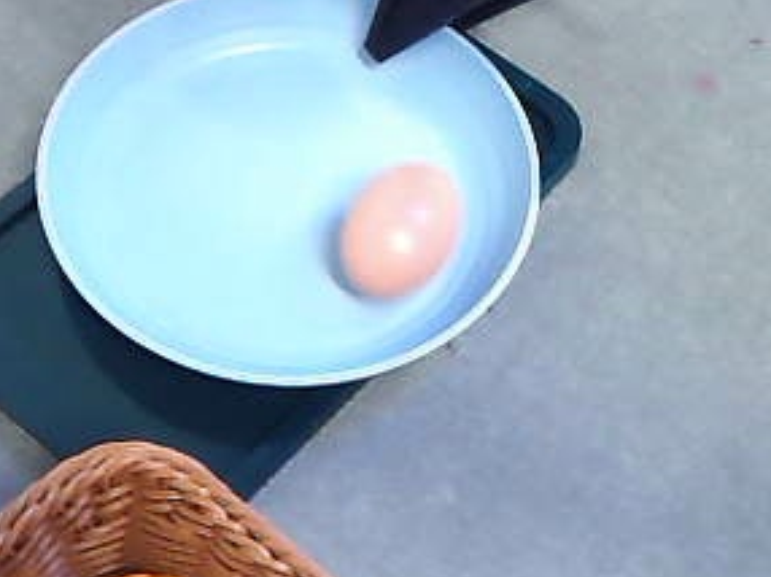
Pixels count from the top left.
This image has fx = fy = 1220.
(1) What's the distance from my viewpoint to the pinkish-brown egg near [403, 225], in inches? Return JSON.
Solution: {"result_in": 19.0}
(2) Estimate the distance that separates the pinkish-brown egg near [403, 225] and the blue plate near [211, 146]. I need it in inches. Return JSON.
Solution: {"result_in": 4.1}
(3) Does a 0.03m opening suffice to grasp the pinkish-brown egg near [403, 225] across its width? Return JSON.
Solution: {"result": false}
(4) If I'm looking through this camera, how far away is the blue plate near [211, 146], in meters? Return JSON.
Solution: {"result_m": 0.530}
